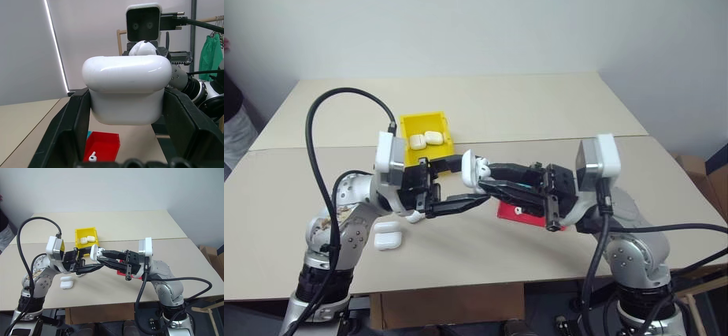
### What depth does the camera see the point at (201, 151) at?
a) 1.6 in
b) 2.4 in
b

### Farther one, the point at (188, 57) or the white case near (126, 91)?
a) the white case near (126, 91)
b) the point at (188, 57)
b

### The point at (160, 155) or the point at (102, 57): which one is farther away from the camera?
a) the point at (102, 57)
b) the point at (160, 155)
b

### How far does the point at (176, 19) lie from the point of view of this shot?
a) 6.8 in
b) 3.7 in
a

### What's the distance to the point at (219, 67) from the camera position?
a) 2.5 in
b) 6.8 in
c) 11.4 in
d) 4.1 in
c

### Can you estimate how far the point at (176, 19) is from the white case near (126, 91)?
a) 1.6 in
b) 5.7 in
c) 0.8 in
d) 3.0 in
b

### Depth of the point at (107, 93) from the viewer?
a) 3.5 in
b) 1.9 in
a

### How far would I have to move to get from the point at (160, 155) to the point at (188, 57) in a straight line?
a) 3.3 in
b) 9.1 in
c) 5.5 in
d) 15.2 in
b

